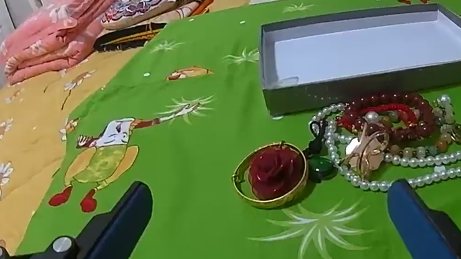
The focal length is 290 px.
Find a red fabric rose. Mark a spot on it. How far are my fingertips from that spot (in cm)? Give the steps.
Where the fingertips would meet: pixel (270, 178), depth ≈ 13.1 cm
Red fabric rose: pixel (277, 167), depth ≈ 20.8 cm
Ahead = object depth - fingertip depth = 20.8 - 13.1 = 7.7 cm
Right of the fingertips ≈ 0.5 cm
Down from the fingertips ≈ 1.2 cm
Straight-line distance = √(ahead² + right² + down²) = √(7.7² + 0.5² + 1.2²) = 7.8 cm
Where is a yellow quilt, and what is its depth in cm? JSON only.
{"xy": [26, 118], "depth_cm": 78.3}
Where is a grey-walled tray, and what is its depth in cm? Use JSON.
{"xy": [318, 61], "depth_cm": 34.9}
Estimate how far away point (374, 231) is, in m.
0.171
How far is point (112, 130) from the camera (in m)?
0.315
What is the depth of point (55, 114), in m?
0.753
